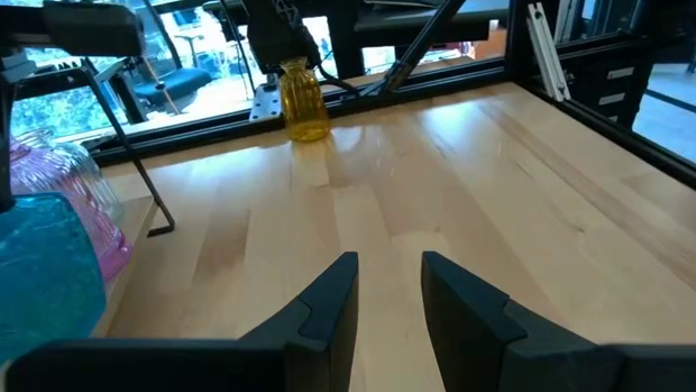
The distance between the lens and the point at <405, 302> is 27.7 centimeters.
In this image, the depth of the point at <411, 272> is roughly 30.0 centimeters.
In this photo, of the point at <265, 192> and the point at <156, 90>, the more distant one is the point at <156, 90>.
